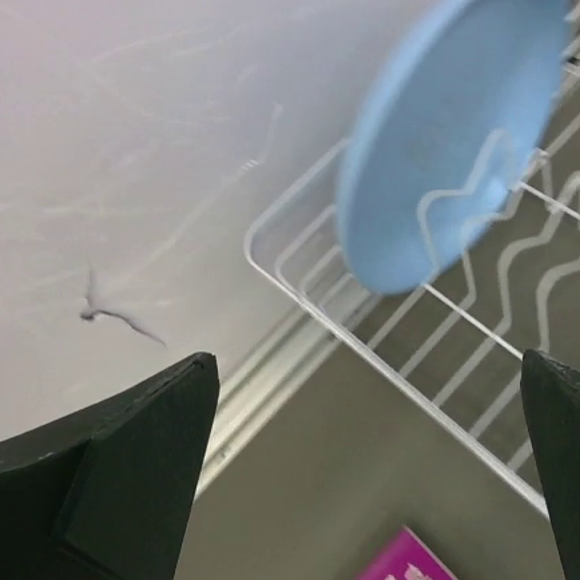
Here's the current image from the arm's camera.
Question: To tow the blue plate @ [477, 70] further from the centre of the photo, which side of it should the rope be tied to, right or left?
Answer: Right.

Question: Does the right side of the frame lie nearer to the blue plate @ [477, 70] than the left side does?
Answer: Yes.

